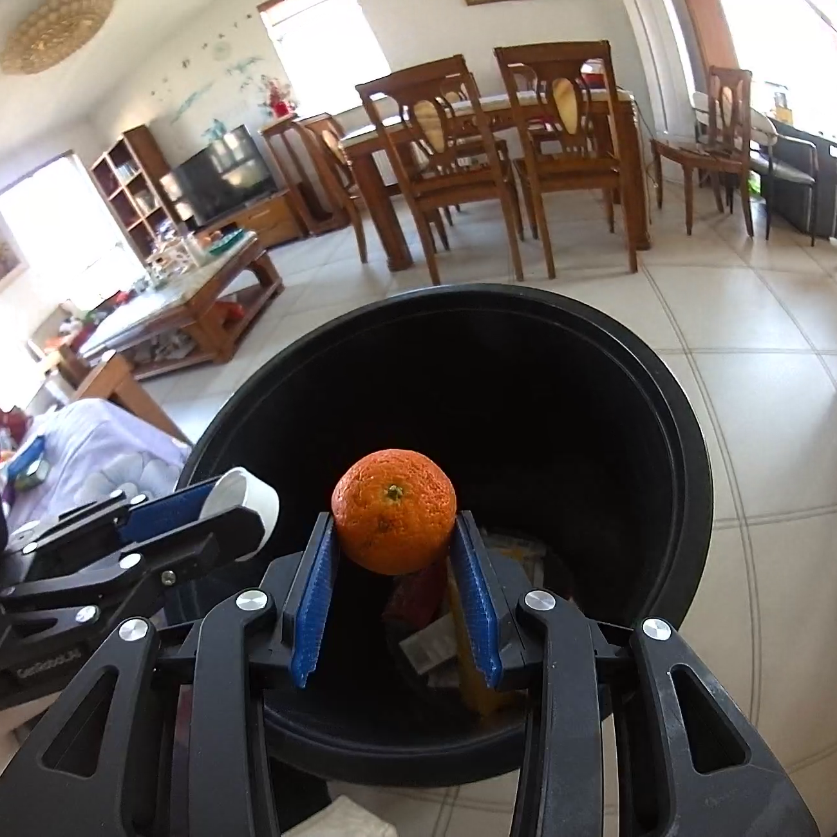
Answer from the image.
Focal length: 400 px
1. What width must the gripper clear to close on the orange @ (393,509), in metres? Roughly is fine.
0.04 metres
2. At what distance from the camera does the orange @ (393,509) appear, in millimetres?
111 millimetres
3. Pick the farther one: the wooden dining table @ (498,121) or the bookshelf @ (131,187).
the bookshelf
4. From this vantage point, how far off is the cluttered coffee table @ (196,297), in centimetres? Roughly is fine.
177 centimetres
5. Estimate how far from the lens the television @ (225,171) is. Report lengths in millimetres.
2872 millimetres
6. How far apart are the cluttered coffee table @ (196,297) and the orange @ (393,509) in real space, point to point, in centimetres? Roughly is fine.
205 centimetres
